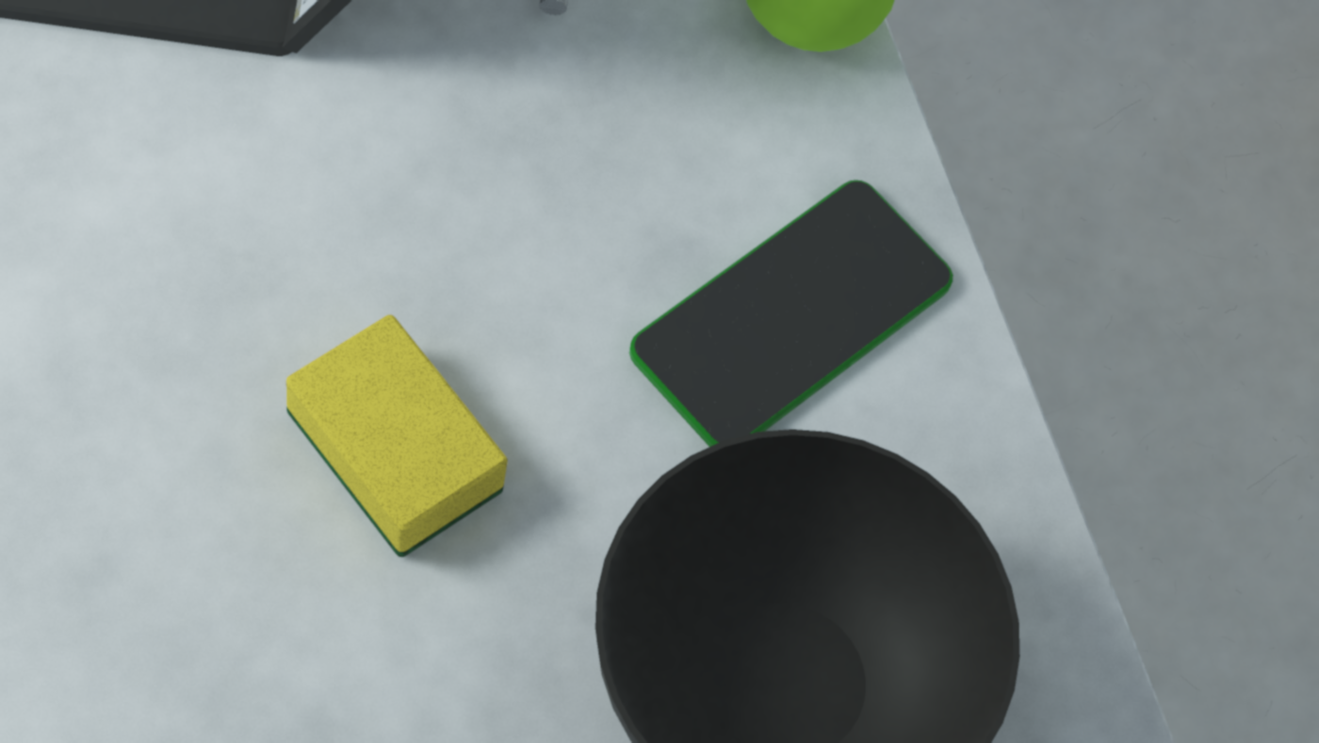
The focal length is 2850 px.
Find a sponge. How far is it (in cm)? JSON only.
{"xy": [396, 435], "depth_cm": 131.2}
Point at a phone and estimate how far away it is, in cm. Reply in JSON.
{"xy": [790, 314], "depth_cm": 139.4}
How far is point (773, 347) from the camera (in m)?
1.385
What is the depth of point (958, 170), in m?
2.414
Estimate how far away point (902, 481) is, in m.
1.299
